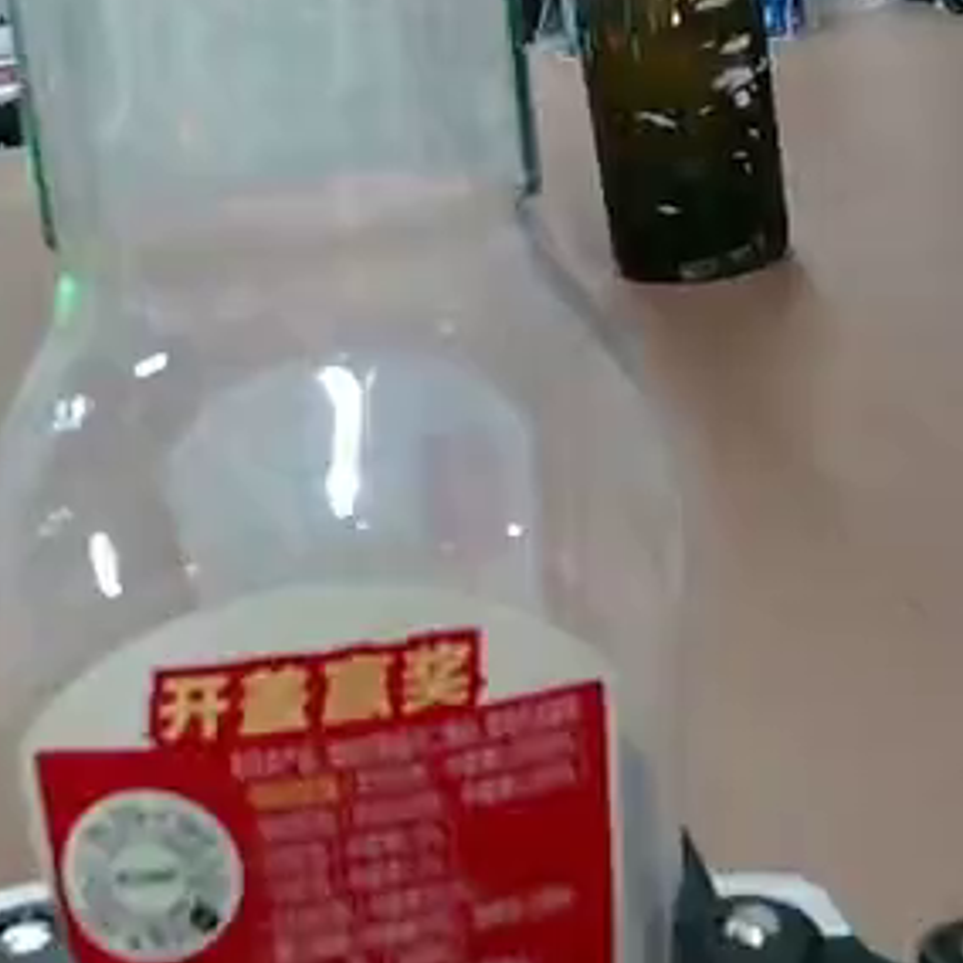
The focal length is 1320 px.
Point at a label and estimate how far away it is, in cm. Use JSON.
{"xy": [333, 849], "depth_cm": 8.9}
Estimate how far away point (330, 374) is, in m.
0.099
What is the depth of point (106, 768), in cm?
8.8
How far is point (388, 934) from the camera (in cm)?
9.1
